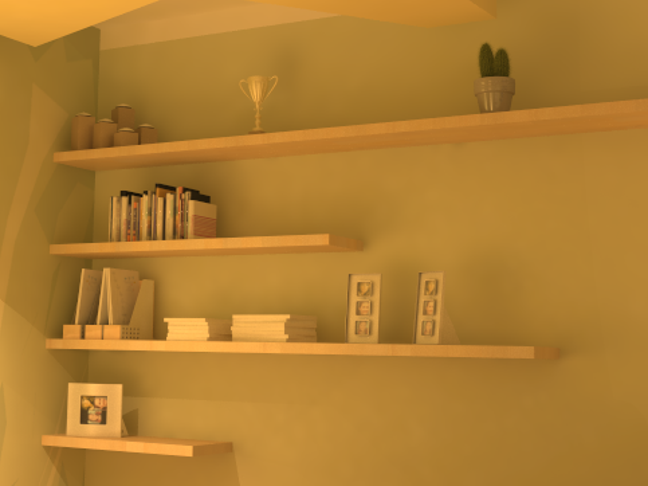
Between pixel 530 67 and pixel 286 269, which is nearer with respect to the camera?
pixel 530 67

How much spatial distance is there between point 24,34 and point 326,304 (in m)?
1.59

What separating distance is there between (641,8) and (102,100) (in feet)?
7.79

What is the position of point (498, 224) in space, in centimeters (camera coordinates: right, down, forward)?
(64, -7, 446)

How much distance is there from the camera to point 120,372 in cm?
516

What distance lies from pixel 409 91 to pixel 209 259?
1101 millimetres

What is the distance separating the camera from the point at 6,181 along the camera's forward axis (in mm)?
4777

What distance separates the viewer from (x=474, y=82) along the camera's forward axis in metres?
4.32

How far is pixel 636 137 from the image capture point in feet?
14.0

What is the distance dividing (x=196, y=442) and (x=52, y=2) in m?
1.85

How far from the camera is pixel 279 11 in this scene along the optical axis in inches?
195

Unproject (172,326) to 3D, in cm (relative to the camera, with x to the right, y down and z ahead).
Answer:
(-60, 33, 472)

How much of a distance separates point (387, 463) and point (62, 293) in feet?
5.18

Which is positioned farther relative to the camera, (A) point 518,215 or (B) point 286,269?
(B) point 286,269

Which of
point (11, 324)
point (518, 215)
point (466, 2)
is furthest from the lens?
point (11, 324)

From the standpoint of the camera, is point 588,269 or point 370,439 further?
point 370,439

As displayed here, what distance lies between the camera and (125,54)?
531 cm

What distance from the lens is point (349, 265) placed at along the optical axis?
4.71 m

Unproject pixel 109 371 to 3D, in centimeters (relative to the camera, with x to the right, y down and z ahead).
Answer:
(-94, 56, 519)

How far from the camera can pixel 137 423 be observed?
5095 millimetres

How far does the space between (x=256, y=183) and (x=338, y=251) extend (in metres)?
0.49

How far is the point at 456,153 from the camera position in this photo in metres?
4.55

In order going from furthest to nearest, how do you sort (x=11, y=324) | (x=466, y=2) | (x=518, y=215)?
1. (x=11, y=324)
2. (x=518, y=215)
3. (x=466, y=2)
